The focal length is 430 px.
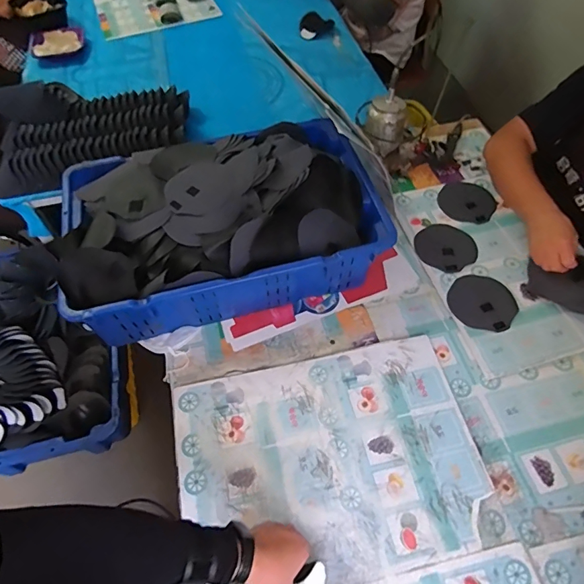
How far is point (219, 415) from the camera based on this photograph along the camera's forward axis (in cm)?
83.8

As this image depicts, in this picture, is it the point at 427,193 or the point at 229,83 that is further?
the point at 229,83

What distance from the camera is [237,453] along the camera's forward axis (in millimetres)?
798

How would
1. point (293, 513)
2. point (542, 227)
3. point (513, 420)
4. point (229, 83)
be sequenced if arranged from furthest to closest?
point (229, 83)
point (542, 227)
point (513, 420)
point (293, 513)

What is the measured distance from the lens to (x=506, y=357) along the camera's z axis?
34.90 inches

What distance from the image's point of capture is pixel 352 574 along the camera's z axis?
688 mm

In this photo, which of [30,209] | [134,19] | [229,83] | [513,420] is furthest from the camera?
[134,19]

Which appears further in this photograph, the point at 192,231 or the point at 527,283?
the point at 527,283

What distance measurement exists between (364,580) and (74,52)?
1862mm

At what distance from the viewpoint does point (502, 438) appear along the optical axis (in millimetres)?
808

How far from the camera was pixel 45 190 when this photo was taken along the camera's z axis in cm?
119.4

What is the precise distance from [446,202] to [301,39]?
3.223 ft

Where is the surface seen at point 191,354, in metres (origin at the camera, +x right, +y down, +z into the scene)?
(-0.216, 0.133, 0.926)

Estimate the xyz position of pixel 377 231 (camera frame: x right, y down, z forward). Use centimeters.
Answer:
(17.6, -12.5, 88.5)

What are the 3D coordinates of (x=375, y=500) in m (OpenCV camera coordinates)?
(0.145, 0.363, 0.750)

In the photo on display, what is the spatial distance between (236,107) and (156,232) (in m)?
0.731

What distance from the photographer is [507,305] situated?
0.962 m

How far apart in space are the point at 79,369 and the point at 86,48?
121.8cm

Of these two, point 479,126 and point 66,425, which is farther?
point 479,126

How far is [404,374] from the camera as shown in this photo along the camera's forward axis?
2.849 ft

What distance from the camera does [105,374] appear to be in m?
1.150

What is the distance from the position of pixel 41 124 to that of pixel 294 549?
127.0 centimetres

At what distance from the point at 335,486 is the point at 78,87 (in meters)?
1.601
